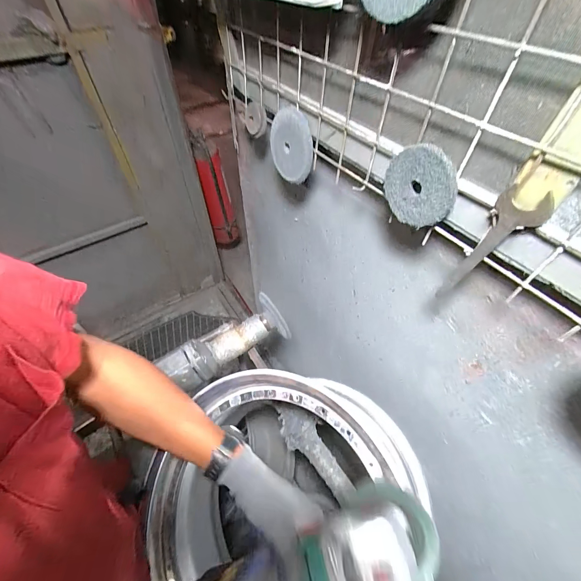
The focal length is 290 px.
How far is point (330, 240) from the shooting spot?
621 millimetres

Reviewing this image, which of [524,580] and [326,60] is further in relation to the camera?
[524,580]

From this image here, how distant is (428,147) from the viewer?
0.30 m

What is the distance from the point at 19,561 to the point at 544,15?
51.6cm

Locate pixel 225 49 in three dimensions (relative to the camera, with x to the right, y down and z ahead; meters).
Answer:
(-0.130, -0.485, 0.591)

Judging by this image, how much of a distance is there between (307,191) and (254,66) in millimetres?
240

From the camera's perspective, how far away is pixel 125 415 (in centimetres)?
34.7

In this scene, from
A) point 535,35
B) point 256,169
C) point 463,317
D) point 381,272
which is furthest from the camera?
point 256,169

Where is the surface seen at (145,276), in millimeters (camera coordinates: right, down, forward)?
(-744, -70, 1503)

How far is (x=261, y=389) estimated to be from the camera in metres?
0.49

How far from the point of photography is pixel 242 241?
1.86 metres

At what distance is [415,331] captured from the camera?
52.8cm

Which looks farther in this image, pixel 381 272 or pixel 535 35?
pixel 381 272

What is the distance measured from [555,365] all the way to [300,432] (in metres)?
0.43

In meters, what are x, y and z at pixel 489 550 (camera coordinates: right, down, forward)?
(0.414, 0.541, 0.609)

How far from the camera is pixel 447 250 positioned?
1.308 feet

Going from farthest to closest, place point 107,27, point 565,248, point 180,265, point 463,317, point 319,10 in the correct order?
point 180,265, point 107,27, point 463,317, point 319,10, point 565,248

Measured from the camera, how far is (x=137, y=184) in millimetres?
1182

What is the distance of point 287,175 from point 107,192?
91.0 centimetres

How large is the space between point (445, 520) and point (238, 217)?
164.3cm

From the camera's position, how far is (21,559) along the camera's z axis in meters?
0.19

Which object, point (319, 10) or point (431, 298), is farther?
point (431, 298)

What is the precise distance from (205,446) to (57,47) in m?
1.08
